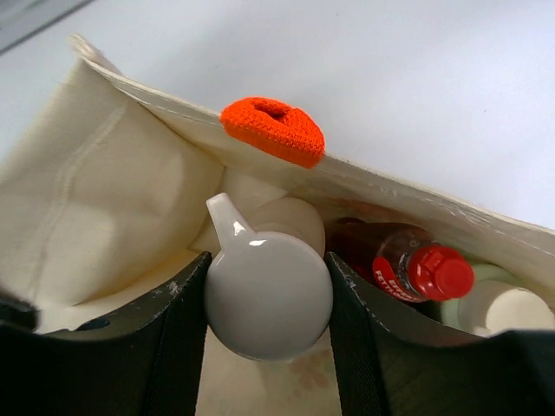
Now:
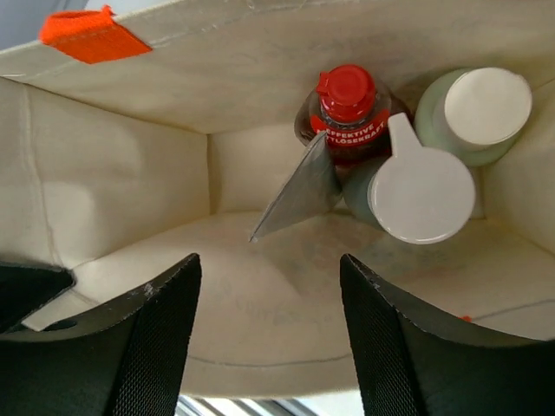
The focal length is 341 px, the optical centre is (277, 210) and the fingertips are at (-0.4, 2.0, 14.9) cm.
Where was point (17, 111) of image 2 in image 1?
[100, 123]
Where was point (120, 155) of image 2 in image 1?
[159, 187]
